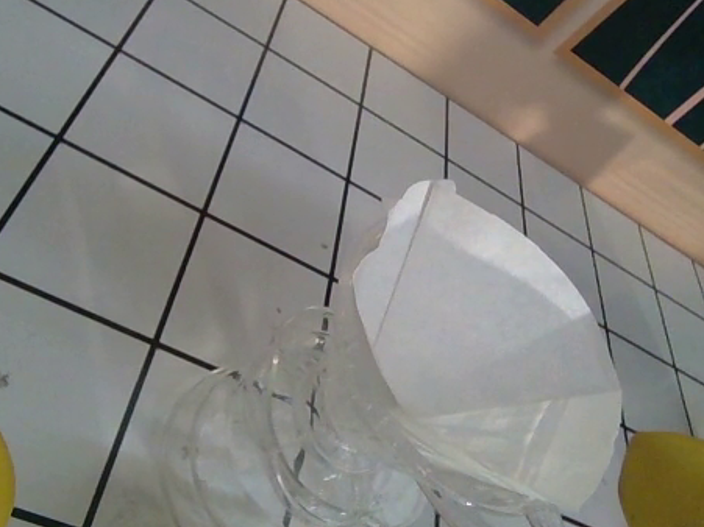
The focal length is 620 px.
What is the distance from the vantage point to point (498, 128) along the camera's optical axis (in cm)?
68.8

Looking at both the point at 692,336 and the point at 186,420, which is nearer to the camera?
the point at 186,420

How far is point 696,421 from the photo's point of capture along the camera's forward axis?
0.620 m

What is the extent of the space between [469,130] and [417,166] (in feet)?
0.392

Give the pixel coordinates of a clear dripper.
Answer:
[356,465]

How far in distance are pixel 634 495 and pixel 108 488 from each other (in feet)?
0.840

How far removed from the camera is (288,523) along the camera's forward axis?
0.328 m

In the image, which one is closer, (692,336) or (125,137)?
(125,137)

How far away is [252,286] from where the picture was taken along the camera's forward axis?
391 millimetres

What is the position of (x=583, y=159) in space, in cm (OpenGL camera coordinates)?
(26.0, 11.8, -71.1)

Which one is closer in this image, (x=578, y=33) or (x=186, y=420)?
(x=186, y=420)

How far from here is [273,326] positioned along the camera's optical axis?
385 mm

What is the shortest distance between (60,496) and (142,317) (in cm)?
10.0

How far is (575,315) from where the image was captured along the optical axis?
0.230 m

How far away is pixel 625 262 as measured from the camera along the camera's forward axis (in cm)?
70.1

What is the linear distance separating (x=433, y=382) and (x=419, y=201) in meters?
0.075

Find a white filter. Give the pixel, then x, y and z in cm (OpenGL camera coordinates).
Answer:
(483, 311), at (4.8, -1.7, -23.4)

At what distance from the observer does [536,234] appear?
24.47 inches

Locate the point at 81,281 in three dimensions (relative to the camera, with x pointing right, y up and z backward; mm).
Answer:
(-146, -10, -325)
